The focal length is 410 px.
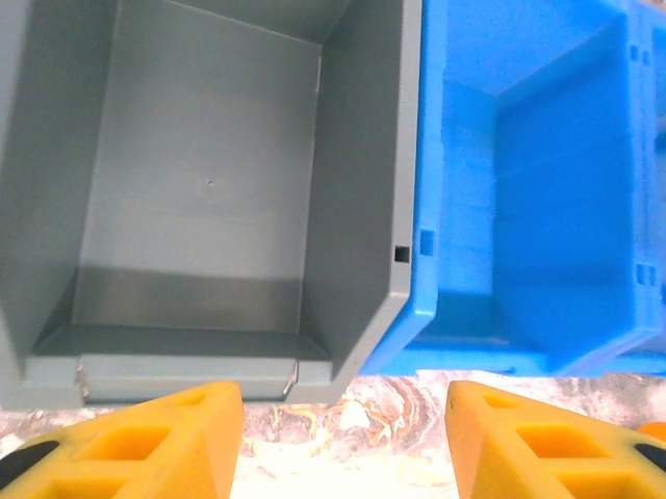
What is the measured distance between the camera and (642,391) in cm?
38.1

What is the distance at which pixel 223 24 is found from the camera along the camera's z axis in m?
0.26

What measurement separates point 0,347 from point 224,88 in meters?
0.19

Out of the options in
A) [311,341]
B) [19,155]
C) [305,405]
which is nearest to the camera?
[19,155]

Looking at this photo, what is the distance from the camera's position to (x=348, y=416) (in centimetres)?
27.2

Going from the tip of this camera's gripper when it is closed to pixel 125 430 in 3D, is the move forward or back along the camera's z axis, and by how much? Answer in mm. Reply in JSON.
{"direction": "back", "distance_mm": 23}

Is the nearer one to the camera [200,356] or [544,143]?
[200,356]

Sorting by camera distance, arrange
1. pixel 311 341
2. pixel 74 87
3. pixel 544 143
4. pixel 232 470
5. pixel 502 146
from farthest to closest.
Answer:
pixel 502 146, pixel 544 143, pixel 311 341, pixel 74 87, pixel 232 470

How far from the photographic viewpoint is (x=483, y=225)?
0.33 metres

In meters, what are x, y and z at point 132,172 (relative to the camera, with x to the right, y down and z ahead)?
(-0.119, -0.045, 0.236)

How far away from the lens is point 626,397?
37.2cm

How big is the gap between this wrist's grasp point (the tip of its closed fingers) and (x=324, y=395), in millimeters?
127

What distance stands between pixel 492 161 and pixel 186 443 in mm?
328

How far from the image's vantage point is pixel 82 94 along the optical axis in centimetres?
19.1

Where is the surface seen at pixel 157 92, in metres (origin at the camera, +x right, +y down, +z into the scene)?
(-0.109, -0.096, 0.245)

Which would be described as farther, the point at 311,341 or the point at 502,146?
the point at 502,146

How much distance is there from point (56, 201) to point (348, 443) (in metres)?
0.22

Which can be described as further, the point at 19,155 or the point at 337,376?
the point at 337,376

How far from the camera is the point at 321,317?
0.751 ft

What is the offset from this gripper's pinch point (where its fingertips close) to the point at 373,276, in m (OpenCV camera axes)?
(0.014, -0.024, 0.084)

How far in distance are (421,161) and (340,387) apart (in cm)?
11.9

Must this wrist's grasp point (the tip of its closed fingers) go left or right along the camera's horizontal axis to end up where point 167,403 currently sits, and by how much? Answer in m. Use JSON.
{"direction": "left", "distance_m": 0.034}

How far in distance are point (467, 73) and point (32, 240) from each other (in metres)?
0.30

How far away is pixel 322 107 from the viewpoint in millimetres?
276

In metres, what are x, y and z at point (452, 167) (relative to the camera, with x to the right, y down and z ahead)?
(0.089, -0.065, 0.320)

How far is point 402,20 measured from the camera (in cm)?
18.0
